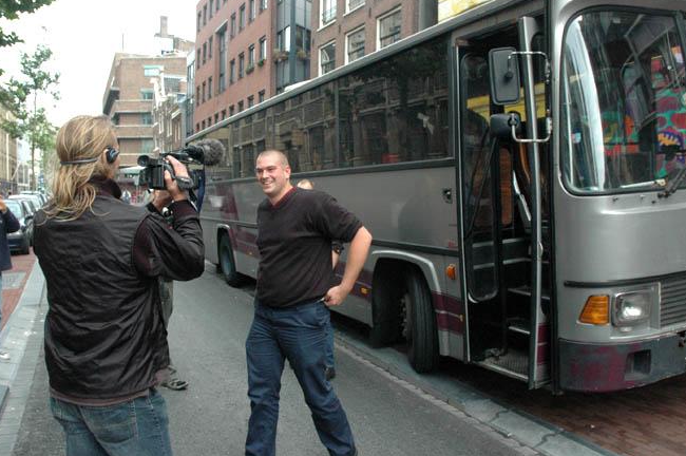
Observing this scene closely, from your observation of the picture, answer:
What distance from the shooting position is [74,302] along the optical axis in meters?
2.06

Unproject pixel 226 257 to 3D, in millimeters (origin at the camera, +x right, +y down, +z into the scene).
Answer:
(-2250, 559, 11647)

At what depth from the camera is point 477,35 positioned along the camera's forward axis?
4.70m

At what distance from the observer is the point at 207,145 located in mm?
3053

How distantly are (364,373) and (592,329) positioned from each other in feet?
8.16

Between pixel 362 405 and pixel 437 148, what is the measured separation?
2237mm

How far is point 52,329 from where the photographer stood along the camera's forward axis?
2.14 metres

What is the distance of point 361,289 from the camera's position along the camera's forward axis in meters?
6.57

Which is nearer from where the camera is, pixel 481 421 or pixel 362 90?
pixel 481 421

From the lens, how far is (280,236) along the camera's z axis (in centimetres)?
348

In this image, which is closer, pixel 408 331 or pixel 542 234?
pixel 542 234

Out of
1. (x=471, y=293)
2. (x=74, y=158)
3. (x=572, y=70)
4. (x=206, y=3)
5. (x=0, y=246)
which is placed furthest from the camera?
(x=206, y=3)

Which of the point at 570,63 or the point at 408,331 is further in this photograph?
the point at 408,331

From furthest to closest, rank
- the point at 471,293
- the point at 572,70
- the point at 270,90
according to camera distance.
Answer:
the point at 270,90 → the point at 471,293 → the point at 572,70

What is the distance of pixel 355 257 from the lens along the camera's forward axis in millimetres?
3503

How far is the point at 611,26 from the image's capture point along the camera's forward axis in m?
4.06

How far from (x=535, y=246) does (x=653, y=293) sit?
803mm

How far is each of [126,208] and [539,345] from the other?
3067 mm

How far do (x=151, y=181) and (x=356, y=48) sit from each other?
24.4 m

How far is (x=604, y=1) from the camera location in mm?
4016

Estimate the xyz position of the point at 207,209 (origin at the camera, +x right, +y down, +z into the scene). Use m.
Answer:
(-2.84, -0.39, 12.65)

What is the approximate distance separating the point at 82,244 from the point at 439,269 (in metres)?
3.59

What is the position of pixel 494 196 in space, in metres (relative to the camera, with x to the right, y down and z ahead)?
(1.20, -0.25, 4.82)
